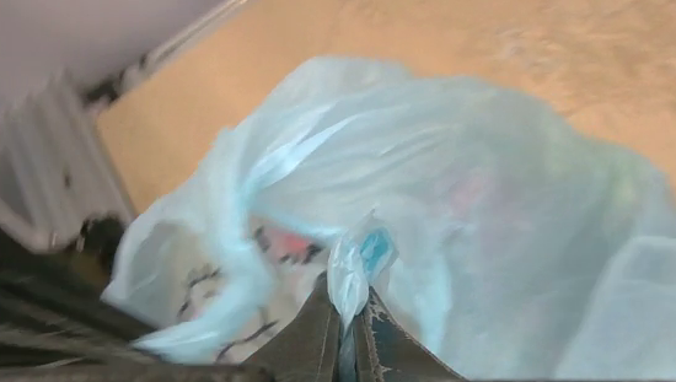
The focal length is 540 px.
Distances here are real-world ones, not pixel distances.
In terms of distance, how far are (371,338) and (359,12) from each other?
46.3cm

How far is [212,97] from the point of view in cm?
52.6

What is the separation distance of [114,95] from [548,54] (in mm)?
435

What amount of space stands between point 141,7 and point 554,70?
0.425 m

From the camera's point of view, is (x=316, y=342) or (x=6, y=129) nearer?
(x=316, y=342)

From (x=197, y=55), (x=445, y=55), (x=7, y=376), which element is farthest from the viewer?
(x=197, y=55)

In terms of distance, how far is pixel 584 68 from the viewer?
430 mm

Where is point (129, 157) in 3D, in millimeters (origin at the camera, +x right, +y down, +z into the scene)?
(-203, -32, 527)

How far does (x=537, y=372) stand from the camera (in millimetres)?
311

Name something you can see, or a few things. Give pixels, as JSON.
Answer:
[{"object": "bag", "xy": [513, 219]}]

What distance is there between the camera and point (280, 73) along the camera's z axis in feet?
1.686

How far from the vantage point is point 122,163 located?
0.528 m

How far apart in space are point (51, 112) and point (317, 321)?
56.3cm

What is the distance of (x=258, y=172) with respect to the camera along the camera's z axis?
0.909 ft

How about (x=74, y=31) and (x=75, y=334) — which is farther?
(x=74, y=31)

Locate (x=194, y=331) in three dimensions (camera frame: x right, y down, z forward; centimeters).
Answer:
(-5.1, 5.0, 19.0)

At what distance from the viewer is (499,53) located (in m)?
0.457

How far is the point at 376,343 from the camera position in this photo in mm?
94
